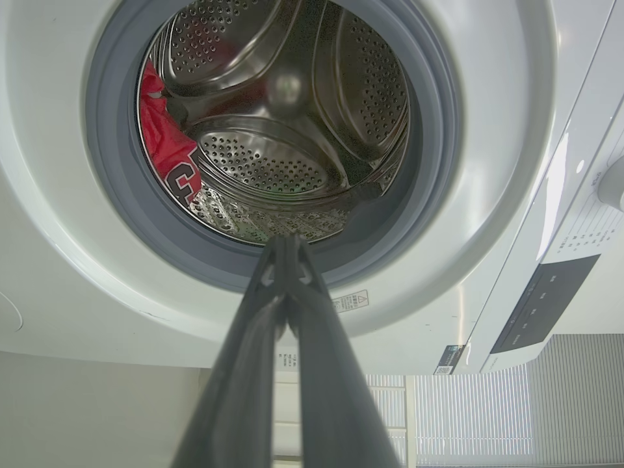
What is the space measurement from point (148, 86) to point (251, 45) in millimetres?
257

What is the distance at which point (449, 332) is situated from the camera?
409mm

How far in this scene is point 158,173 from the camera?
40.9cm

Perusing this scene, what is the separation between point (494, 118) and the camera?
0.282 metres

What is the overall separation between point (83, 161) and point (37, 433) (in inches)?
24.24

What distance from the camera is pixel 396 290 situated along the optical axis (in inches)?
15.35

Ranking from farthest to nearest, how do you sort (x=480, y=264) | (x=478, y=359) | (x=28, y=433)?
(x=28, y=433) > (x=478, y=359) > (x=480, y=264)

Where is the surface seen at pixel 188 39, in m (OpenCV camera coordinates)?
(-0.231, -0.362, 0.574)

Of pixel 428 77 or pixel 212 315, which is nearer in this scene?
pixel 428 77

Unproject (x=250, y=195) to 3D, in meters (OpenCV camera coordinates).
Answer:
(-0.146, -0.089, 0.751)

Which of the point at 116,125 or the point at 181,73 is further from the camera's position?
the point at 181,73

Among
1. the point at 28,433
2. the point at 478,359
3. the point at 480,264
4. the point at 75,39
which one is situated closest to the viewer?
the point at 75,39

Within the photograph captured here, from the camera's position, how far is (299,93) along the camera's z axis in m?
0.623

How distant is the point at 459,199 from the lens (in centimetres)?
32.4

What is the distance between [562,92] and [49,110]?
43.8 centimetres

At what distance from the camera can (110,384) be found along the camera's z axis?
0.827m

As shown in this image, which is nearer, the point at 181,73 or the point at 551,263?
the point at 551,263

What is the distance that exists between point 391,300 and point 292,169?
1.379 feet

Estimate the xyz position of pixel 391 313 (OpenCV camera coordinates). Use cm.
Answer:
(9.6, 9.7, 40.0)

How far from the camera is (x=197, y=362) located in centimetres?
44.2

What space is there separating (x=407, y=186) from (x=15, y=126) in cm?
37.7

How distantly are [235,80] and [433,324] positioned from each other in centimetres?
54.1

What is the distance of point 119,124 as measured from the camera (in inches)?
11.57
